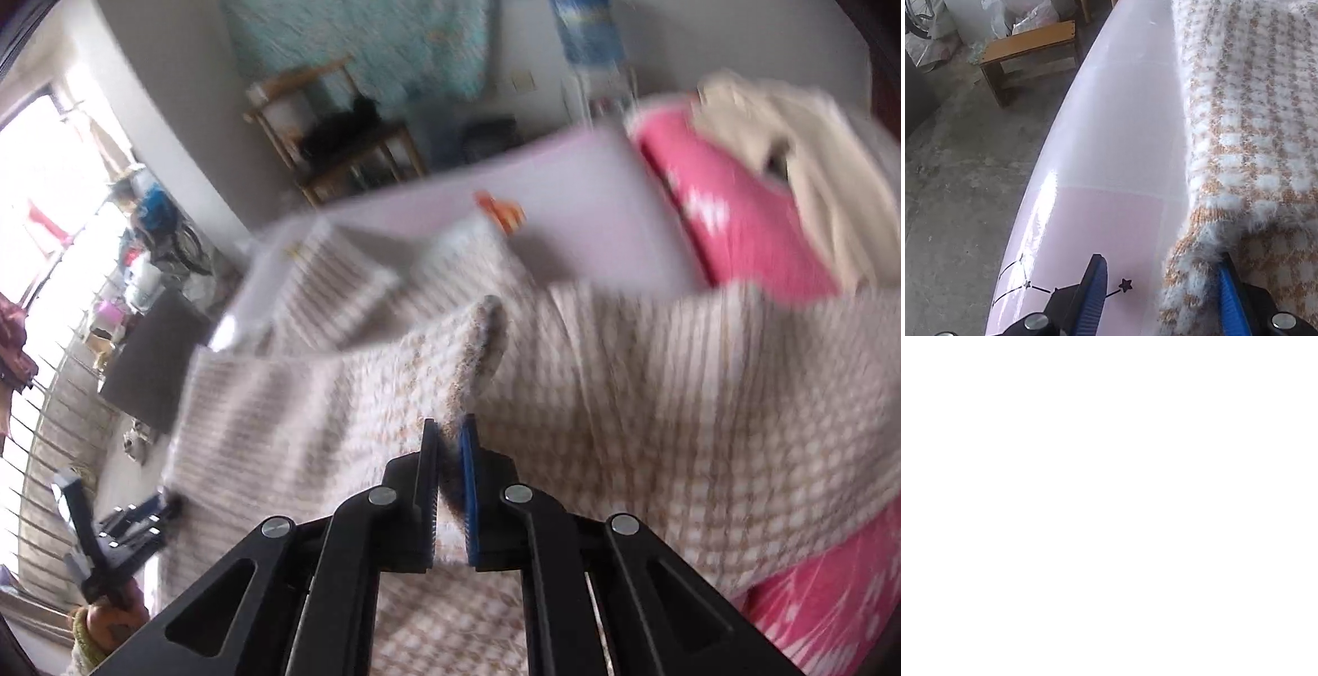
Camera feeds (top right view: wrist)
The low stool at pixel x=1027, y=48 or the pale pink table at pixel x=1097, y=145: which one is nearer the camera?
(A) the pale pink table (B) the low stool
(A)
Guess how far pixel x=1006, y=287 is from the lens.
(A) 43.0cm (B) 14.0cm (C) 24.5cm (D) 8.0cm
(B)
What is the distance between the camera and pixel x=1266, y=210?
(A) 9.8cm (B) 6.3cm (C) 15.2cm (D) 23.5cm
(A)
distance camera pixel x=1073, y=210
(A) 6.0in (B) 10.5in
(A)
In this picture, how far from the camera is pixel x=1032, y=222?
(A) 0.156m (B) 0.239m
(A)
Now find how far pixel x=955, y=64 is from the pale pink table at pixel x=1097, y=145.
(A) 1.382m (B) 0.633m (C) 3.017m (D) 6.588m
(A)
